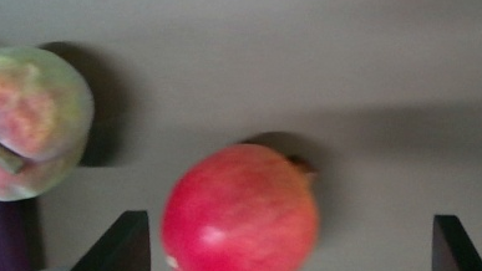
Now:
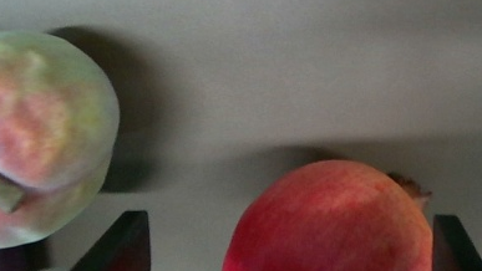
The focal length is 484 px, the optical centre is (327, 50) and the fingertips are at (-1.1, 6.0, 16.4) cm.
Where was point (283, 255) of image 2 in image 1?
[198, 206]
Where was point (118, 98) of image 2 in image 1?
[93, 96]
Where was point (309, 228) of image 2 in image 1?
[216, 188]
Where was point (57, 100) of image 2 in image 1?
[48, 98]
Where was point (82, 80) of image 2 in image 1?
[66, 84]
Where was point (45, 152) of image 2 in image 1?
[39, 134]
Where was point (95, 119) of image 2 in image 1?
[74, 112]
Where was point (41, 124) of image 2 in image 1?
[36, 115]
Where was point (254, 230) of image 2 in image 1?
[181, 191]
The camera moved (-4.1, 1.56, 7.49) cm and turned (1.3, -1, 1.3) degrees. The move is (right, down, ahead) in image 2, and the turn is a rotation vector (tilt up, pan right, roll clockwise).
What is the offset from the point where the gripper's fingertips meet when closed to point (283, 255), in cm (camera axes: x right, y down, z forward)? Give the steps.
In image 1: (198, 206)
Lens distortion: small
With the camera's turn undone = (198, 206) rotated by (-1.3, 1, -1.3) degrees = (210, 220)
Shift in x = 210 - 283 = -73 px
Pixels from centre = 210 - 327 = -117 px
Depth = (focal length · move right - pixels from centre · move ahead) / shift = (484 · (-4.1) - (-117) · 7.49) / (-73) = (-1984.4 - (-876.33)) / (-73) = -1108.07 / (-73) = 15.2 cm
Right of the camera = (x - centre x) · depth / focal length = (283 - 327) · 15.2 / 484 = -1.4 cm
Down from the camera = (y - centre y) · depth / focal length = (255 - 50) · 15.2 / 484 = 6.4 cm
From the fingertips = (right, down, depth) - fingertips = (-1.4, 6.4, 15.2) - (-1.1, 6.0, 16.4) = (-0.3, 0.4, -1.2) cm
Would the fingertips close on that exact spot? yes
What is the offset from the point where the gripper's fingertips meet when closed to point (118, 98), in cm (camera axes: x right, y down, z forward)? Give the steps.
In image 1: (93, 96)
Lens distortion: small, but the point shifts too little to triangulate reliably
Depth ≈ 22.0 cm
Right of the camera = (x - centre x) · depth / focal length = (118 - 327) · 22.0 / 484 = -9.5 cm
Down from the camera = (y - centre y) · depth / focal length = (98 - 50) · 22.0 / 484 = 2.2 cm
From the fingertips = (right, down, depth) - fingertips = (-9.5, 2.2, 22.0) - (-1.1, 6.0, 16.4) = (-8.4, -3.8, 5.6) cm
Would the fingertips close on that exact spot? no
